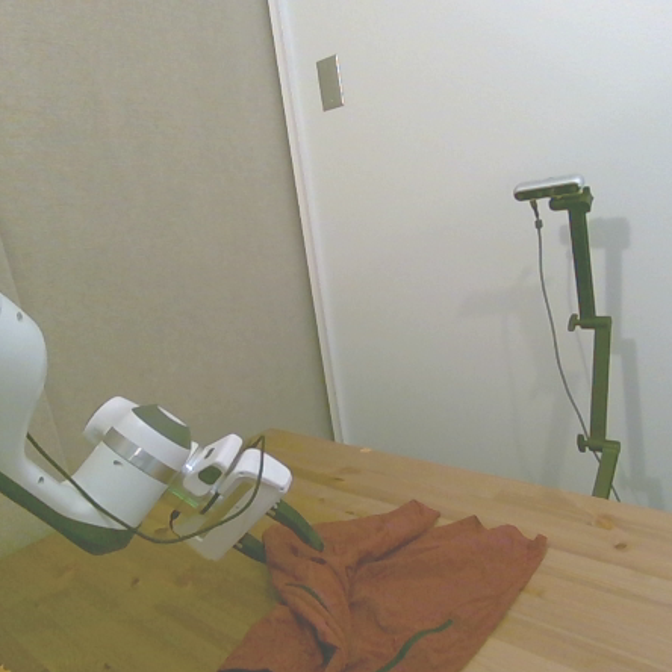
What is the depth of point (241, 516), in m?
0.81
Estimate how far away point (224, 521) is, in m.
0.82
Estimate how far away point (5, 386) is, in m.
0.52
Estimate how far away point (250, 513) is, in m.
0.81
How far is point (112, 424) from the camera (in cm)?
71.0
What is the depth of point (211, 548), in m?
0.85
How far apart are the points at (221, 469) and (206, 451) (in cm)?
5.8
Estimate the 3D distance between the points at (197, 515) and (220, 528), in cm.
3.7
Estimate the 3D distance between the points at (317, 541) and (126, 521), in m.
0.27
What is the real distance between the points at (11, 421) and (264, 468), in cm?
31.5
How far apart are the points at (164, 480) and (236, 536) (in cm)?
18.2
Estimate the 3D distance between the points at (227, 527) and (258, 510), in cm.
6.0
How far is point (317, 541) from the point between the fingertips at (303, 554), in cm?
4.3
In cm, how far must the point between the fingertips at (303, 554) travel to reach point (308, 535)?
5.1
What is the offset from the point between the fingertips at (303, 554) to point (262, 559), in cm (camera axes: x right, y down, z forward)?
-5.9, 0.7, 0.2
